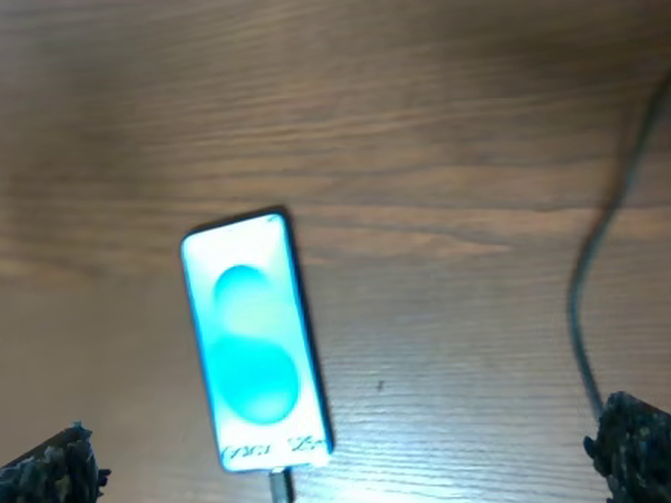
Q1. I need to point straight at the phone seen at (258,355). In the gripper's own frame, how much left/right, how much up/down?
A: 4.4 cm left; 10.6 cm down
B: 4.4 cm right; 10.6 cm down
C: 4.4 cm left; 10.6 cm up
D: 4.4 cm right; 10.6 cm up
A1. A

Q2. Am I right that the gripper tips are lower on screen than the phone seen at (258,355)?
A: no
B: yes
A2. B

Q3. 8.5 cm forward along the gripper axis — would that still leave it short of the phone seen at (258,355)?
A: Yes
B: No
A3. A

